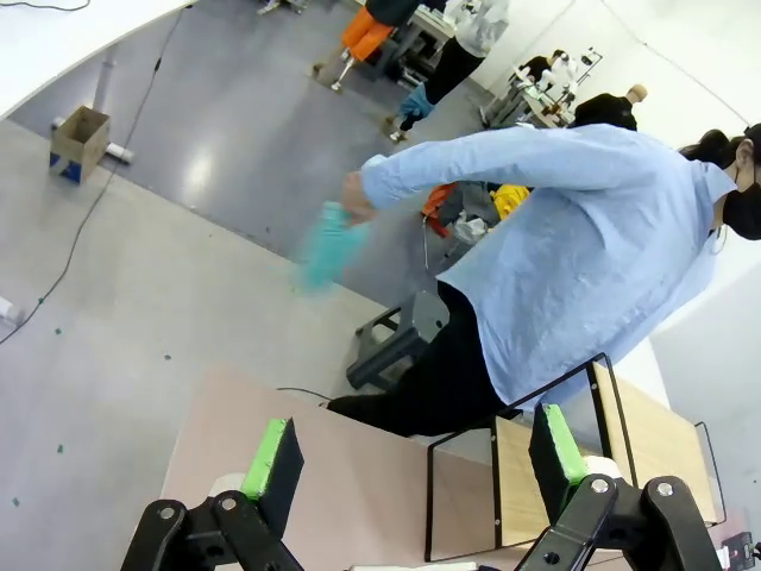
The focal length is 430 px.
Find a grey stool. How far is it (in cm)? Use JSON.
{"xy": [423, 314], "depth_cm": 163.8}
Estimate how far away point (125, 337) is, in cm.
136.9
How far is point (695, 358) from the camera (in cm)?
193.2
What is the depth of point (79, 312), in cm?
129.4
